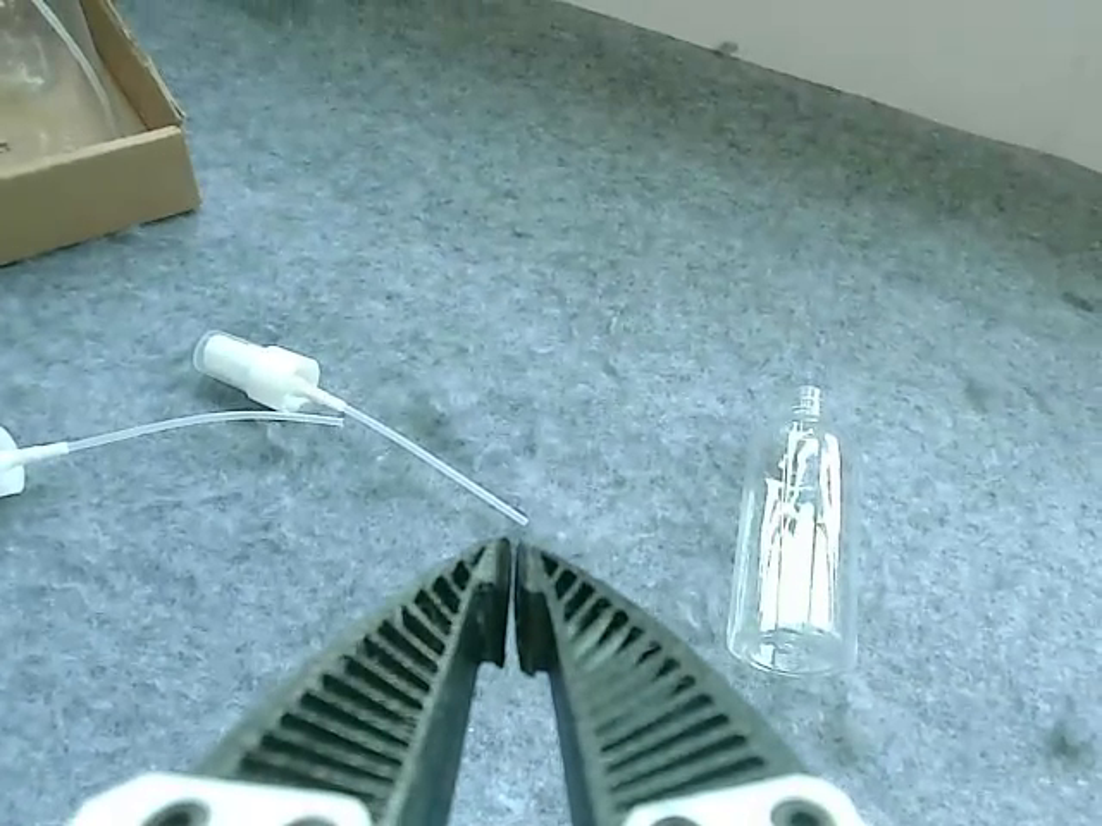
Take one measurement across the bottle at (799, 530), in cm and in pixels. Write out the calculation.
True span ≈ 4.7 cm
Edge pixels: (739, 530), (853, 530)
Apparent span = 853 − 739 = 114 px
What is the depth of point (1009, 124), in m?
0.48
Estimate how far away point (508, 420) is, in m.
0.31
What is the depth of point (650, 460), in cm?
31.2
